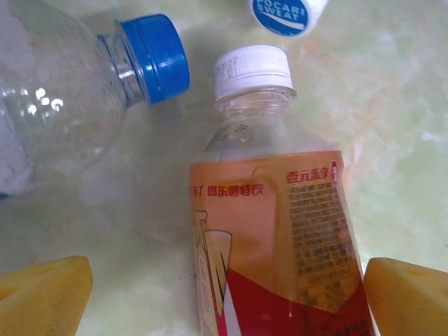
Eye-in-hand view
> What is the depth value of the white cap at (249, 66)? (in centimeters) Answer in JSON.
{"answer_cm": 10}
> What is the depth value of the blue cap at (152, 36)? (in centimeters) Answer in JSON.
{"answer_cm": 9}
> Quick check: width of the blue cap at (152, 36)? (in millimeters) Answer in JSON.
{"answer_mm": 16}
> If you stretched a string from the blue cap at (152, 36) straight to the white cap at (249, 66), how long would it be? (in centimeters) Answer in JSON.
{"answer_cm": 3}
